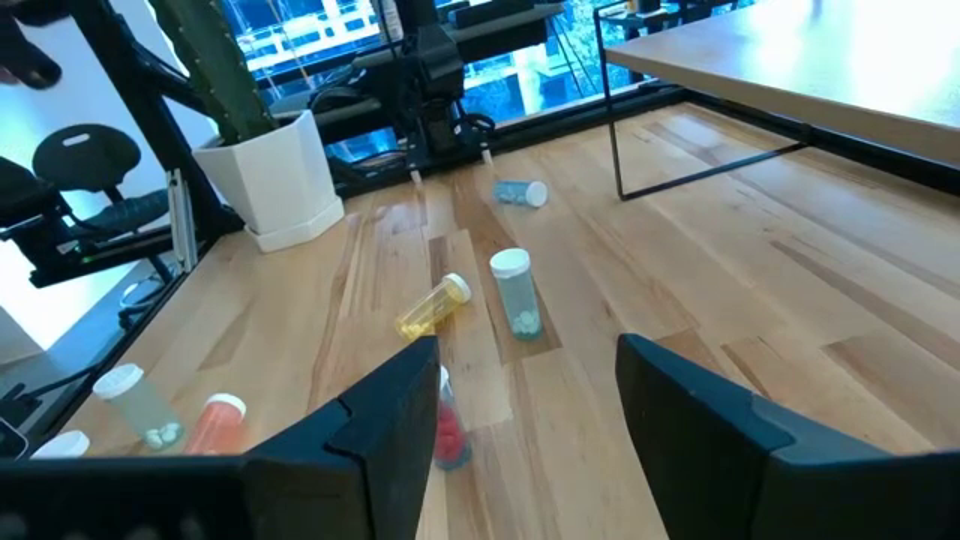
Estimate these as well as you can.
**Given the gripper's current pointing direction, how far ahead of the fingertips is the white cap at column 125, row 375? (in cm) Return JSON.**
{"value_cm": 17.8}

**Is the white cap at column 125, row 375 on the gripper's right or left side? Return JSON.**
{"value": "left"}

